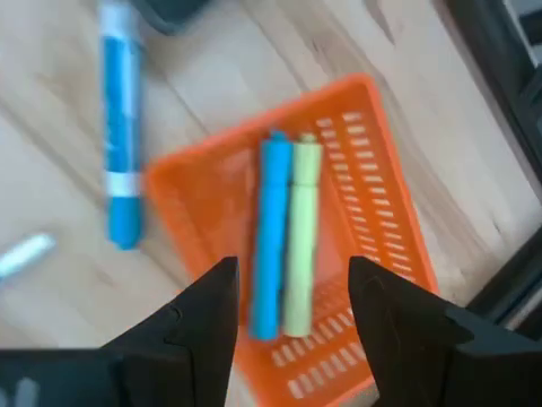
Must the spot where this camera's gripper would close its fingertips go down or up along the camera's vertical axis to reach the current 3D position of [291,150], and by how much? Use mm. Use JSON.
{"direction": "up", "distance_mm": 48}

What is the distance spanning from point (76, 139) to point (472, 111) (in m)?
0.256

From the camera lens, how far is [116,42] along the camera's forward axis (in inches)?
6.83

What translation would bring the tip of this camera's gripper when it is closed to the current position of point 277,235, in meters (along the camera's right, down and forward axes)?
(-0.003, -0.001, 0.100)

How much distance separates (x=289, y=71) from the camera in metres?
0.219

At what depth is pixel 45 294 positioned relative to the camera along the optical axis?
19.4cm

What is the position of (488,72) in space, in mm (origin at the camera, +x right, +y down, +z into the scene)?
(148, -89, 255)

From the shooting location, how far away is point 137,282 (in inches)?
8.20

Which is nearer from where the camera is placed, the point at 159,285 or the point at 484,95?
the point at 159,285

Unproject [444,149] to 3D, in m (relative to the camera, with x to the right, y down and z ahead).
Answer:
(0.120, -0.037, 0.259)

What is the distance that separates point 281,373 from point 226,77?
0.563ft

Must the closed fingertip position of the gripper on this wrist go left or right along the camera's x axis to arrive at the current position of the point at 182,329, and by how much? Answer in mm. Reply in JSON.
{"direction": "left", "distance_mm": 22}

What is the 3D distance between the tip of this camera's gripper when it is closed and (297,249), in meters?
0.104

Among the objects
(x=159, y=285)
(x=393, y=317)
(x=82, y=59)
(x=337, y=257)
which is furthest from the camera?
(x=337, y=257)

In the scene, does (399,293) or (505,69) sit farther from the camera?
(505,69)

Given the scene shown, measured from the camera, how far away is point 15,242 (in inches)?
7.34

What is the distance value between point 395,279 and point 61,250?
0.583ft

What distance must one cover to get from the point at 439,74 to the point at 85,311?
267mm

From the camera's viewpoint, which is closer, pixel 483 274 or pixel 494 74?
pixel 494 74

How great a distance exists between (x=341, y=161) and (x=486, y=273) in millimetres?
165

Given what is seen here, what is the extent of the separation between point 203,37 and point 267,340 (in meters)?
0.181

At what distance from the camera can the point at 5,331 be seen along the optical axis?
19.0 cm

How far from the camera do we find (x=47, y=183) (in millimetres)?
188

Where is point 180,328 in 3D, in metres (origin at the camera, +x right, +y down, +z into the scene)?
(-0.016, 0.022, 0.065)

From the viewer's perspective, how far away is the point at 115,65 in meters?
0.175

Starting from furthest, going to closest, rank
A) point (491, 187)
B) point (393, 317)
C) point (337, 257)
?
point (491, 187), point (337, 257), point (393, 317)

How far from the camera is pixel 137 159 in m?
0.188
